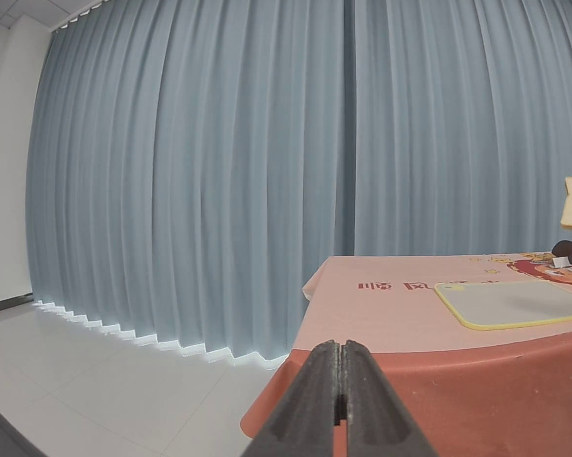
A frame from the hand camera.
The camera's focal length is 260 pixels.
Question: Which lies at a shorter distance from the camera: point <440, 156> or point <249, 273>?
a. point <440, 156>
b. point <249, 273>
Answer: a

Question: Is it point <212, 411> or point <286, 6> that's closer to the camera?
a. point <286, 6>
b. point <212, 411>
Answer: b

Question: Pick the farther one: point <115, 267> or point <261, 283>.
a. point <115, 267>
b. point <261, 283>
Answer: a

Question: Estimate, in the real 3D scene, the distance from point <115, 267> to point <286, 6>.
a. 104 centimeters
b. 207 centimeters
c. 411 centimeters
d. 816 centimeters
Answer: b

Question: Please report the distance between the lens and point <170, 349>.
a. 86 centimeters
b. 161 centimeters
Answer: b

